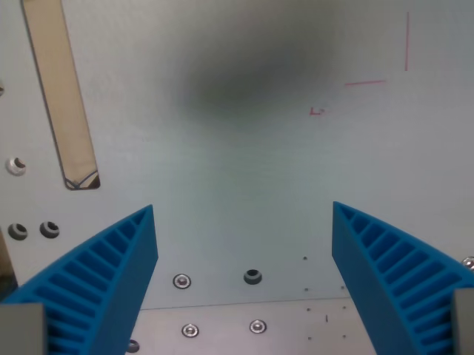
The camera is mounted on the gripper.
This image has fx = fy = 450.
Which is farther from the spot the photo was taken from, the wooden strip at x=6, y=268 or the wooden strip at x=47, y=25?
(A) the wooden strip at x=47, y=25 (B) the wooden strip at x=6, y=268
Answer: B
